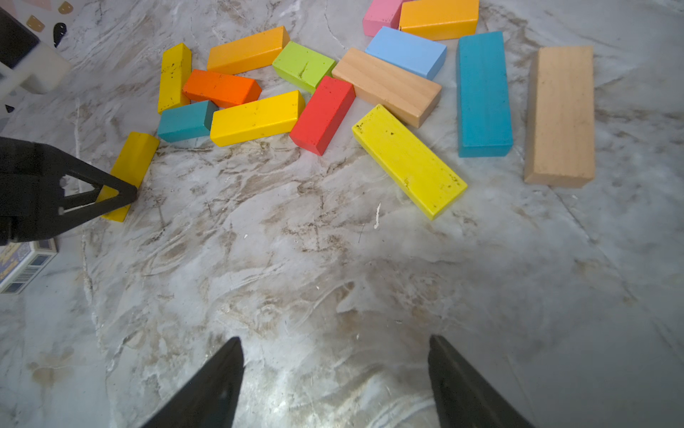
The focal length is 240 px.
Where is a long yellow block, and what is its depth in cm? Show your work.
Position in the image: (409, 161)
Edge pixels: (365, 115), (450, 203)
Apparent size = √((450 - 365)² + (203 - 115)²) = 122 px
Actual size ≈ 8.8 cm
Distance from the camera = focal length × actual size / apparent size = 240 × 8.8 / 122 = 17.3 cm
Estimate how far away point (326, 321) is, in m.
0.16
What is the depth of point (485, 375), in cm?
13.3
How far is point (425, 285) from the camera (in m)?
0.15
